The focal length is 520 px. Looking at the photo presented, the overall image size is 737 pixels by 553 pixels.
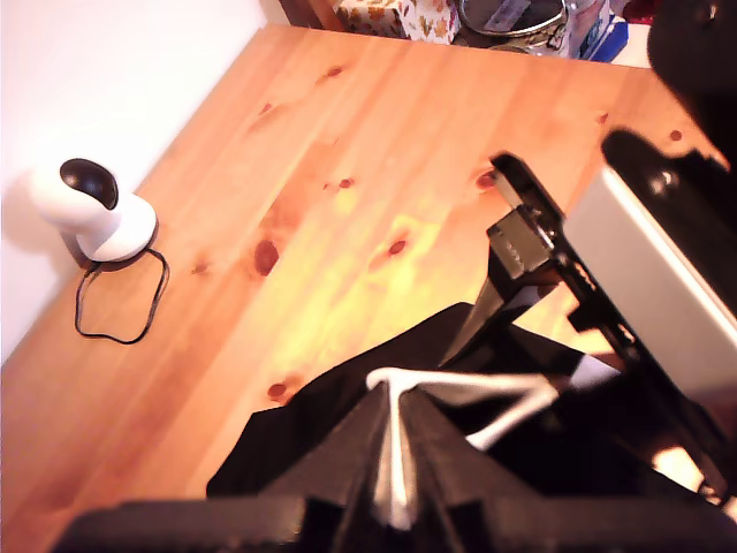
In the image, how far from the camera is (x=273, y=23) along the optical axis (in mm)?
703

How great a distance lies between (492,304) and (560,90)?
35.2 centimetres

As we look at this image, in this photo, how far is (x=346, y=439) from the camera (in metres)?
0.092

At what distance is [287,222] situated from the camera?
0.532 metres

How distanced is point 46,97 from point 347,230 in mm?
328

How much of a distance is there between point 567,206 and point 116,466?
45.2 cm

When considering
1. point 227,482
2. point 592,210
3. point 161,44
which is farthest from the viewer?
point 161,44

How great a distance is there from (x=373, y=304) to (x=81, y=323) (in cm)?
32.2

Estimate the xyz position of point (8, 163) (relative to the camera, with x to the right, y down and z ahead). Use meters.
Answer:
(-0.363, -0.121, 0.509)

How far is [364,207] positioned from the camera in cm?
51.2

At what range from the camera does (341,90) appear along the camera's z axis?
601 millimetres

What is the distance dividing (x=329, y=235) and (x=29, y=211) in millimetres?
313

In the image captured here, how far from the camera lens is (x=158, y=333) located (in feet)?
1.688

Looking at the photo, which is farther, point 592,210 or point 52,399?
point 52,399

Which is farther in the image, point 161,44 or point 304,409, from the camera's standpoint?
point 161,44

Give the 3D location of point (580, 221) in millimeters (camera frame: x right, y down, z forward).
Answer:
(57, -19, 149)

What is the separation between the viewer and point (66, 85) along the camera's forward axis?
532 millimetres

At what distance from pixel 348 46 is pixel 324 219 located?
0.823ft

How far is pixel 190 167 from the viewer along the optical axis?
2.020 ft

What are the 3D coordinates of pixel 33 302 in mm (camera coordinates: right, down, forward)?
(-380, 16, 573)

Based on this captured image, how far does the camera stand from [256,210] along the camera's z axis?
55.4 centimetres

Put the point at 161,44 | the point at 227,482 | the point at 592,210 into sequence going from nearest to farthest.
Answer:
the point at 592,210
the point at 227,482
the point at 161,44
